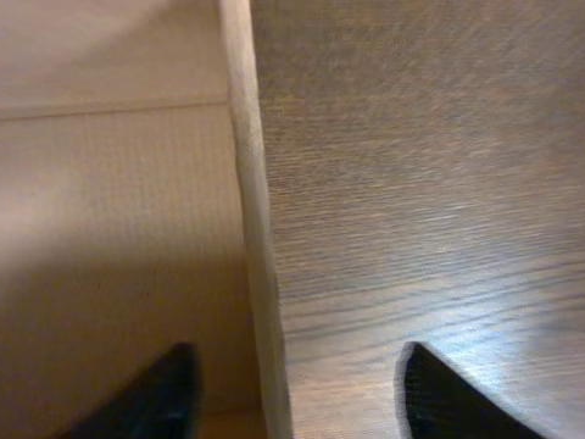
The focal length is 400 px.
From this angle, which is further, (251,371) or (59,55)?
(251,371)

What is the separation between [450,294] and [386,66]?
4.18 inches

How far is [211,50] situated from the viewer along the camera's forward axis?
0.533 feet

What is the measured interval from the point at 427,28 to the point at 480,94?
0.037 metres

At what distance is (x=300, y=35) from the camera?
0.164 meters

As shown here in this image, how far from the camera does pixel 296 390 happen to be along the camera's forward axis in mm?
179

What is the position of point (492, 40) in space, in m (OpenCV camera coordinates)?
(0.088, -0.079, 0.170)

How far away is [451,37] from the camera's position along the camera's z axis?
0.553 feet

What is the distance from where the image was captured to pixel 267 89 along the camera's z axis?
0.541 feet

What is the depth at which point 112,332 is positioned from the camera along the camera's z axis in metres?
0.180

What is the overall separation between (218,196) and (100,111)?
0.195 feet

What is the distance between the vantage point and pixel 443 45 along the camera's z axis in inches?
6.64

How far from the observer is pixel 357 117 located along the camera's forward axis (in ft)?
0.554

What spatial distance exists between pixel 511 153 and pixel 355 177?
0.241 ft

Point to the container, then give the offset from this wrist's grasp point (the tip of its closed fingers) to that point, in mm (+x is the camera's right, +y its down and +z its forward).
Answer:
(60, 220), offset (-102, -34, 77)

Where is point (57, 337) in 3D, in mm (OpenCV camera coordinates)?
(-105, 53, 179)
